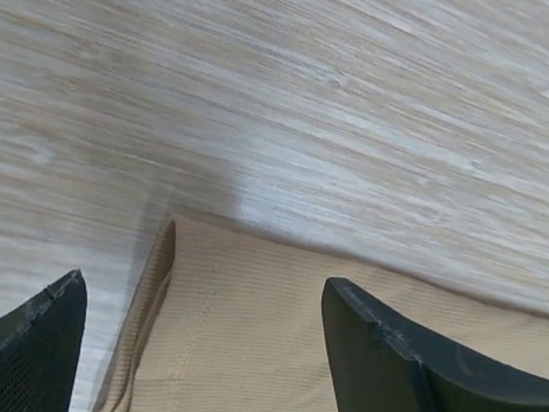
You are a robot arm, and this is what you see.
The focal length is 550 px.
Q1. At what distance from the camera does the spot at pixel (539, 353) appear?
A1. Roughly 25.2 cm.

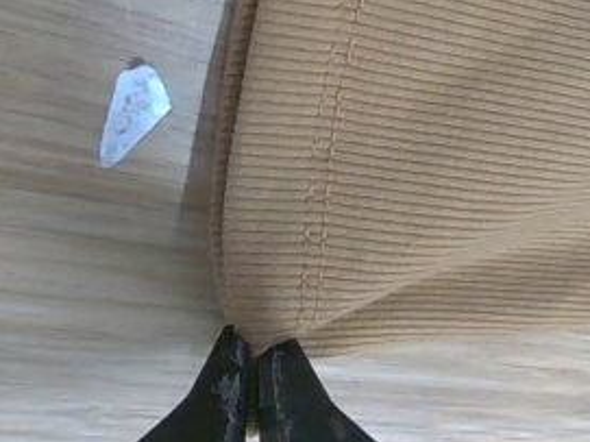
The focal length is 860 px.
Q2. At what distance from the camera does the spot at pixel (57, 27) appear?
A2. Roughly 11.8 cm.

